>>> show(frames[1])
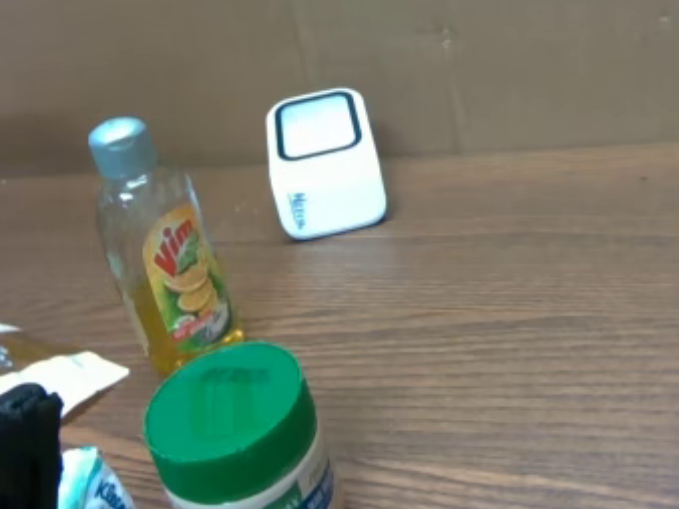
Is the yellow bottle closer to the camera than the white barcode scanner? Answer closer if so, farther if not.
closer
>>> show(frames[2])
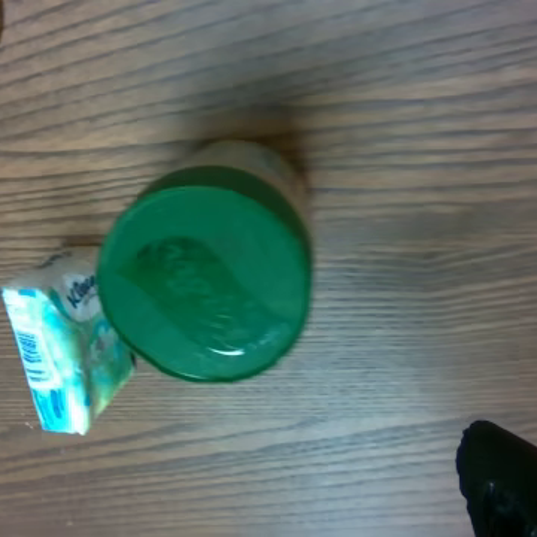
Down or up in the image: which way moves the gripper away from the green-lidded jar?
down
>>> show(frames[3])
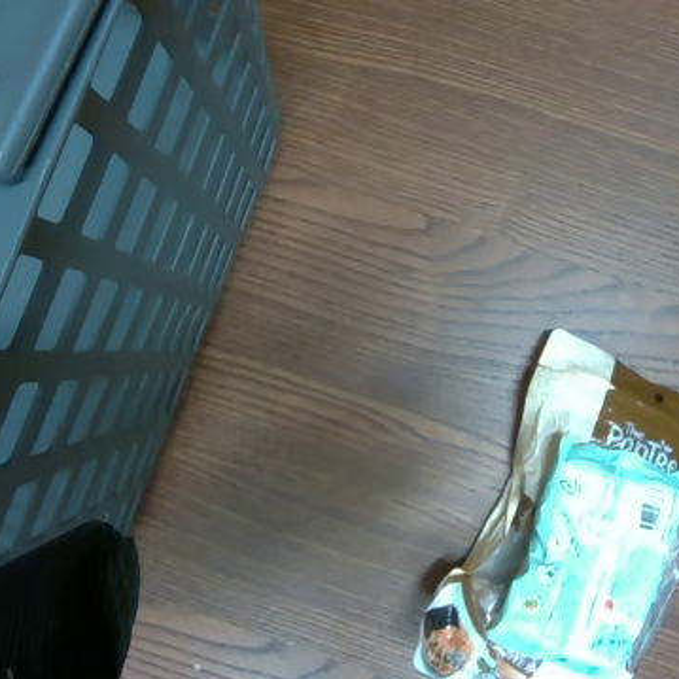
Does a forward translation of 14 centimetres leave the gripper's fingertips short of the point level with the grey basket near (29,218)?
no
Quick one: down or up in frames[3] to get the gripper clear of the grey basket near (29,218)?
down
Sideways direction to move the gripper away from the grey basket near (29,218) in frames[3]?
right
